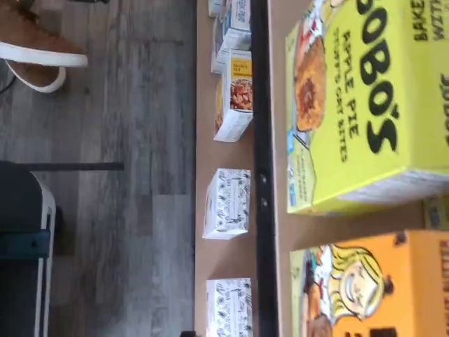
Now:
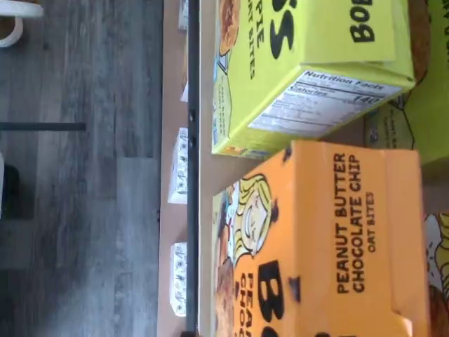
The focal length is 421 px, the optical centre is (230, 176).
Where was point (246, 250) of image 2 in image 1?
[350, 313]
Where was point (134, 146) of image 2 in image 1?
[168, 184]
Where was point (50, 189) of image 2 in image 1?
[90, 227]
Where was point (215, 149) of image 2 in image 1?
[291, 210]
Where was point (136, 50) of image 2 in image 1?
[170, 93]
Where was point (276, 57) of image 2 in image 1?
[375, 152]
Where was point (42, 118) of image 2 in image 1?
[83, 158]
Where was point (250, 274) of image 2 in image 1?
[357, 334]
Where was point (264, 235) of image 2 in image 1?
[376, 304]
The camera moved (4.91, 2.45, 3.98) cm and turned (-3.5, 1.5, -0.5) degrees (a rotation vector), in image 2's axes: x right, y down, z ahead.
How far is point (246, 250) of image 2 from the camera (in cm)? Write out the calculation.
In image 1: (350, 313)
Lens distortion: small
With the camera's turn undone = (350, 313) rotated by (3.5, -1.5, 0.5) degrees = (335, 285)
Shift in x = 335 - 246 = 89 px
Pixels from centre = 335 - 230 = 105 px
Depth = (focal length * move right - pixels from centre * move ahead) / shift = (421 * 4.91 - 105 * 3.98) / 89 = (2067.11 - 417.9) / 89 = 1649.21 / 89 = 18.5 cm
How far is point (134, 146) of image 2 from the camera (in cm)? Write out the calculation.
In image 1: (168, 184)
Lens distortion: small
With the camera's turn undone = (168, 184) rotated by (3.5, -1.5, 0.5) degrees = (157, 158)
Shift in x = 157 - 134 = 23 px
Pixels from centre = 157 - 230 = -73 px
Depth = (focal length * move right - pixels from centre * move ahead) / shift = (421 * 4.91 - (-73) * 3.98) / 23 = (2067.11 - (-290.54)) / 23 = 2357.65 / 23 = 102.5 cm
